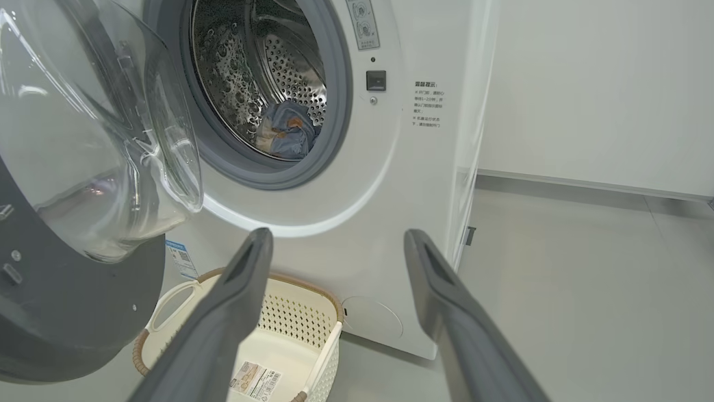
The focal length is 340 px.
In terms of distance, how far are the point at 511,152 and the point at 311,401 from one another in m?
0.77

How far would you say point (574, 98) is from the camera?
31.88 inches

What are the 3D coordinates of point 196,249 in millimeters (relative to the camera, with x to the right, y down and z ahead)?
(-309, 93, 616)

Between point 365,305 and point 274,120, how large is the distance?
1.098 feet

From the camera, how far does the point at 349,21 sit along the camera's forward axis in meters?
0.34

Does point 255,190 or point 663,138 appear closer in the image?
point 255,190

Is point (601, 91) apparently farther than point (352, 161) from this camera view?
Yes

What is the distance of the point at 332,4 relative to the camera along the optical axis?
33.3 cm

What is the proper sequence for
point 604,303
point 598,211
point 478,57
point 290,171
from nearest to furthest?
point 478,57
point 290,171
point 604,303
point 598,211

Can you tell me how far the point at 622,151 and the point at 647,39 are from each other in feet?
0.81

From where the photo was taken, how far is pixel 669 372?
0.54m

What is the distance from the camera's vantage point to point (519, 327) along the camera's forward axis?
0.62 metres

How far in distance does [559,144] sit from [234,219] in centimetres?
79.0

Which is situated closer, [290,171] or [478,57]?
[478,57]

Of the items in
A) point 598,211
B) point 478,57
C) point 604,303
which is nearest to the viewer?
point 478,57

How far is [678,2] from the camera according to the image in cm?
67.2

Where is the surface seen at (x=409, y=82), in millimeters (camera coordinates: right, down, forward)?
(48, -113, 328)

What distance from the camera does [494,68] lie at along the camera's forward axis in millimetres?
820

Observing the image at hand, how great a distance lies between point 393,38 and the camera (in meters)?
0.33

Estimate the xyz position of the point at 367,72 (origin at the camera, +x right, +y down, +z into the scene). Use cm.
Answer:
(1.0, -13.3, 35.4)

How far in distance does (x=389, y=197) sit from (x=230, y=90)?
47.1 cm

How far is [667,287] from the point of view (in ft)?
2.27

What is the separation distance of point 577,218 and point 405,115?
0.76 m
